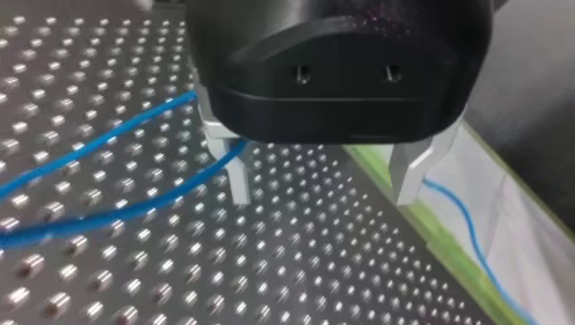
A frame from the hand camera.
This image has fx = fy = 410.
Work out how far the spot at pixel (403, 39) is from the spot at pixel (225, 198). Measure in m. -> 0.205
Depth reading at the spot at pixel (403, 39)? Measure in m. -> 0.073
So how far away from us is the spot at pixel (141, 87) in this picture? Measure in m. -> 0.283
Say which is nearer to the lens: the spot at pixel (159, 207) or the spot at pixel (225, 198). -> spot at pixel (159, 207)
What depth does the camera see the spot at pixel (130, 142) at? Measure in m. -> 0.247
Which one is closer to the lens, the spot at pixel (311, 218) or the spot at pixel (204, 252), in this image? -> spot at pixel (204, 252)
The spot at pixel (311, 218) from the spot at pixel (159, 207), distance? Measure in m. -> 0.116
